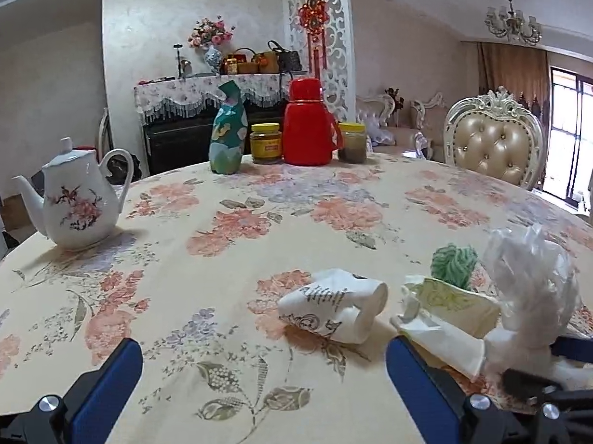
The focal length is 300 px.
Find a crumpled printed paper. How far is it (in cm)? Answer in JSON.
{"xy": [333, 305], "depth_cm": 20.8}
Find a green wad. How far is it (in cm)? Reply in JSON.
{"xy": [454, 264], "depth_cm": 19.9}
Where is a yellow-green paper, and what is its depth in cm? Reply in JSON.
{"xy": [454, 302], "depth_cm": 18.9}
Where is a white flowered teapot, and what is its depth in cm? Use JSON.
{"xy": [78, 201], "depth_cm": 34.9}
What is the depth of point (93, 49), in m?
2.218
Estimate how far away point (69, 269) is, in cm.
34.3
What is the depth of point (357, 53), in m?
2.831
